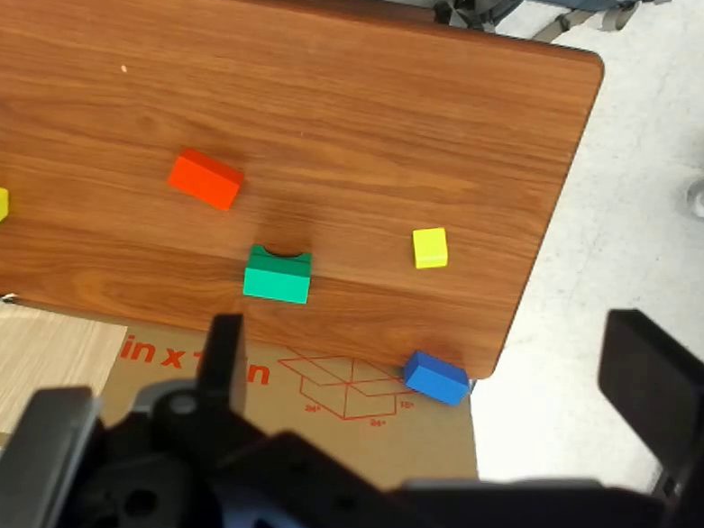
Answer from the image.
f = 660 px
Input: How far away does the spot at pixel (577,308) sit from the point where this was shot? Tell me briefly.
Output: The spot at pixel (577,308) sits 1495 mm from the camera.
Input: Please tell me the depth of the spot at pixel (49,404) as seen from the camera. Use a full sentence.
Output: In camera coordinates, the spot at pixel (49,404) has a depth of 107 mm.
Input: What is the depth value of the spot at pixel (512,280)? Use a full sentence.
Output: Measured from the camera, the spot at pixel (512,280) is 652 mm away.
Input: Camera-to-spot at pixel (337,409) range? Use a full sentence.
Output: In this image, the depth of the spot at pixel (337,409) is roughly 650 mm.
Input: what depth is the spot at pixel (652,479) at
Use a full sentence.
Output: Looking through the camera, the spot at pixel (652,479) is about 1710 mm away.
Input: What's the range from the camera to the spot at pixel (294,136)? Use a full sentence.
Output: The spot at pixel (294,136) lies at roughly 599 mm from the camera.
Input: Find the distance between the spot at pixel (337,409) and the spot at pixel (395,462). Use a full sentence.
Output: The 3D distance between the spot at pixel (337,409) and the spot at pixel (395,462) comes to 77 mm.
